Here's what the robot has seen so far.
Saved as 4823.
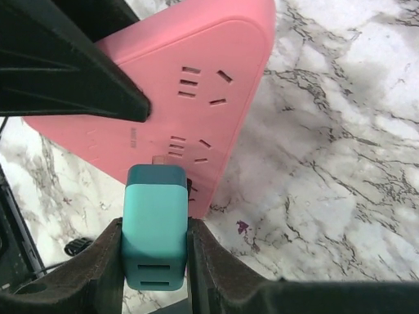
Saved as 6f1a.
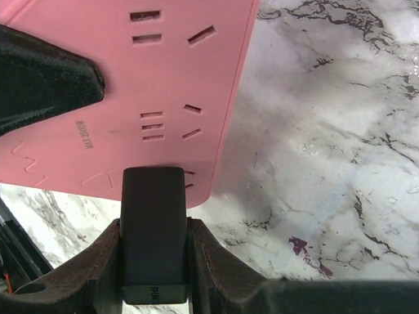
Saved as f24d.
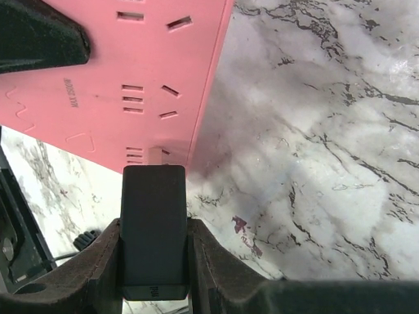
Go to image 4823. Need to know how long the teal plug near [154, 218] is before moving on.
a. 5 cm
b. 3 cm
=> a
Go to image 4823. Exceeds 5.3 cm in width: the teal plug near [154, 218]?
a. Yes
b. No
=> b
